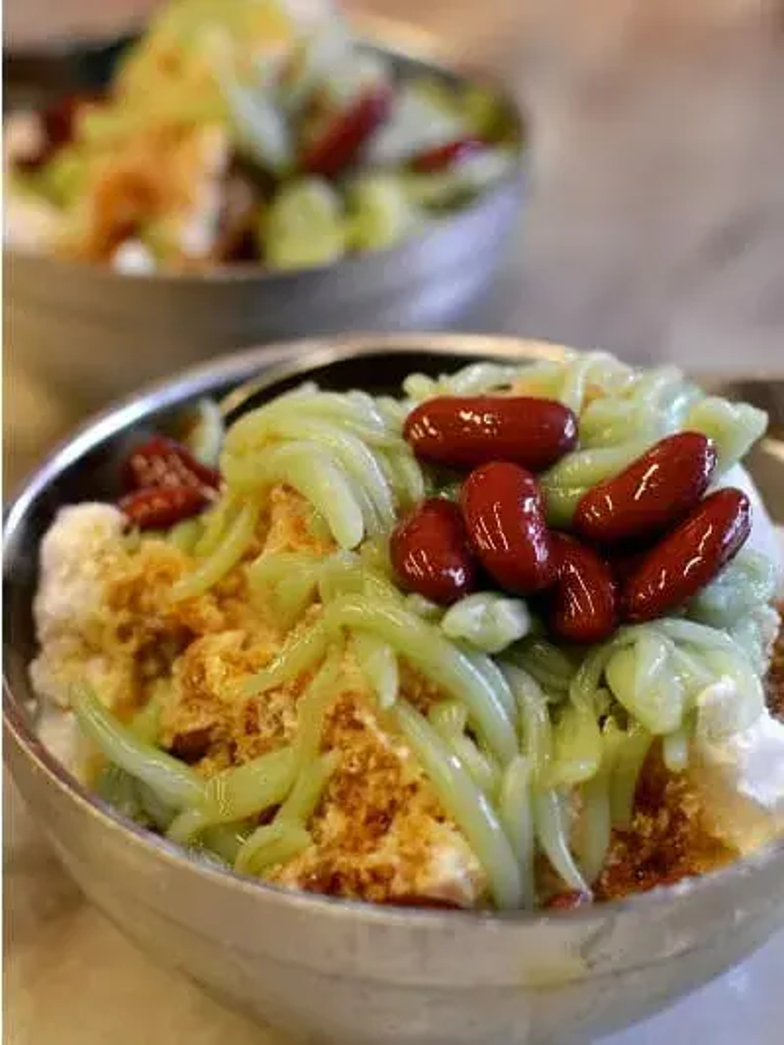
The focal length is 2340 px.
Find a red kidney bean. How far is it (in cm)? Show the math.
Location: (490, 430)
Opposite edges: (404, 430), (575, 432)
Size in pixels = √((575 − 404)² + (432 − 430)²) = 171 px
True size ≈ 1.9 cm
Depth = focal length × true size ÷ size in pixels = 2340 × 1.9 ÷ 171 = 26.0 cm
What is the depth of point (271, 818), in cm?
25.1
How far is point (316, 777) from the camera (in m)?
0.246
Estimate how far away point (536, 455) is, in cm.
26.0
